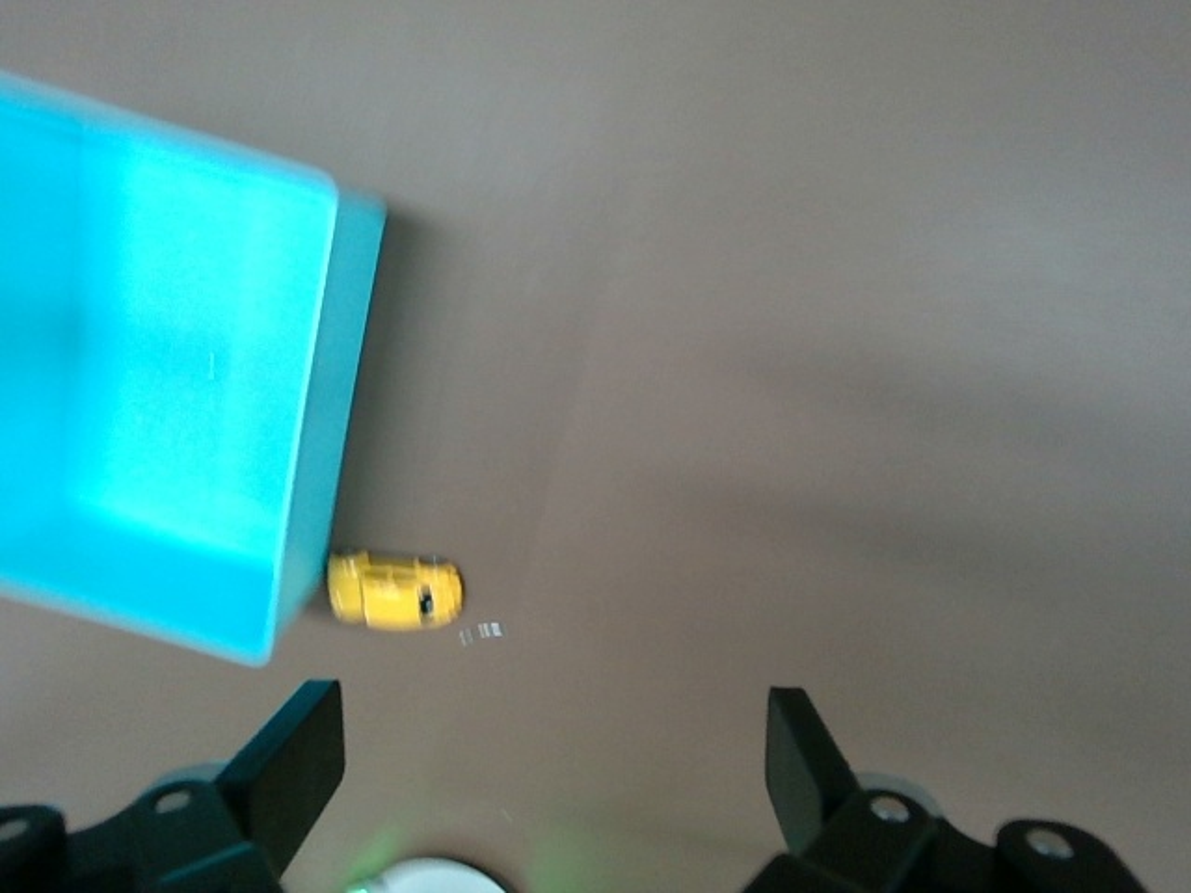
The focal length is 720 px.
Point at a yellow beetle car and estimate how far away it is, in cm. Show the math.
Pixel: (378, 590)
Edges: (328, 587), (462, 597)
Size in pixels = sqrt((462 - 328)^2 + (597 - 587)^2) = 134 px
Real size ≈ 10.6 cm
Distance = focal length * real size / size in pixels = 720 * 10.6 / 134 = 57.0 cm
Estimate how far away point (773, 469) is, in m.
0.530
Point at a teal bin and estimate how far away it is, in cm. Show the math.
Pixel: (188, 270)
Edges: (110, 622), (194, 134)
Size in pixels = sqrt((194 - 110)^2 + (622 - 134)^2) = 495 px
Real size ≈ 34.6 cm
Distance = focal length * real size / size in pixels = 720 * 34.6 / 495 = 50.3 cm
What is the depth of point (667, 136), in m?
0.471
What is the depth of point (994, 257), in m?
0.475
